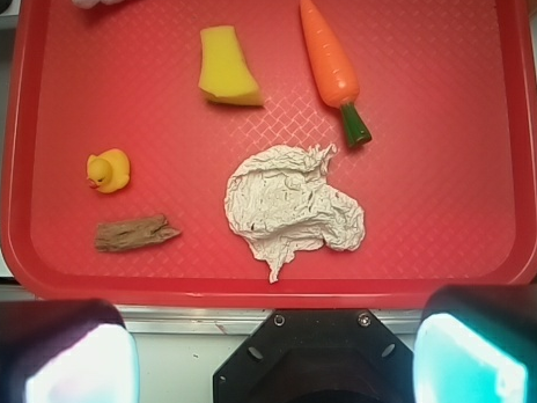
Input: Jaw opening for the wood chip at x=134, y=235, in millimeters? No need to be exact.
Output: 22
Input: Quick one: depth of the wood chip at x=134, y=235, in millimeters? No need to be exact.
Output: 292
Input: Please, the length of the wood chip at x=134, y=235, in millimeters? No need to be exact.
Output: 62
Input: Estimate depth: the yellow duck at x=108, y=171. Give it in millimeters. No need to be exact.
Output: 293
